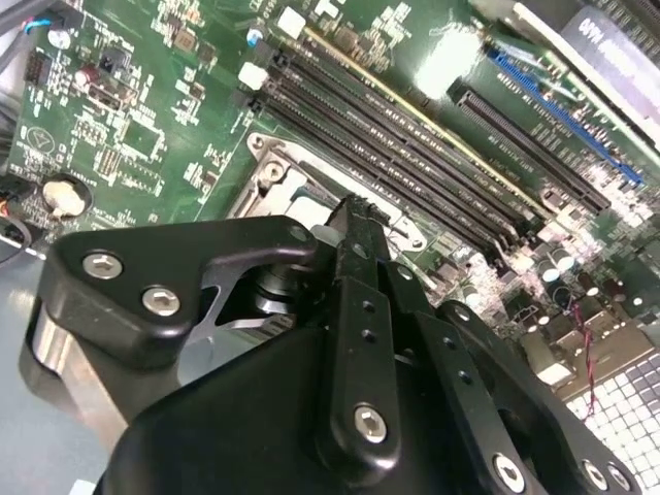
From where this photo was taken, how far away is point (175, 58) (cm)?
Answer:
16.6 cm
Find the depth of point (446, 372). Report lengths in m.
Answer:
0.081 m
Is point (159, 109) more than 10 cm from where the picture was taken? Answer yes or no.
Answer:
yes
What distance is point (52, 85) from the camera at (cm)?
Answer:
17.4 cm
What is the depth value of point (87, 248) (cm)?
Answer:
7.2 cm
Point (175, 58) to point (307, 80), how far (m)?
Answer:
0.055 m
